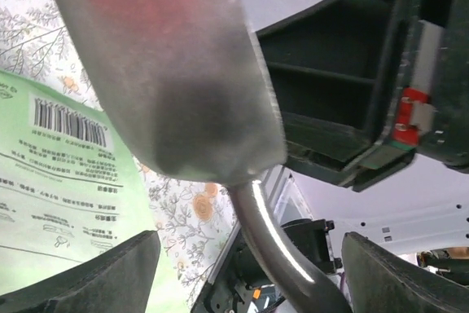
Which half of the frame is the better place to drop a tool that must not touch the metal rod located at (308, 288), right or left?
left
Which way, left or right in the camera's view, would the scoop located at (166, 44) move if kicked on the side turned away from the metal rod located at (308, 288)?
right
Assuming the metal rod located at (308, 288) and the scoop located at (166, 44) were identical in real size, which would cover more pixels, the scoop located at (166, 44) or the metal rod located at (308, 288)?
the scoop
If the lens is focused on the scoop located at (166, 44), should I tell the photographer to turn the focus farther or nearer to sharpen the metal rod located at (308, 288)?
farther
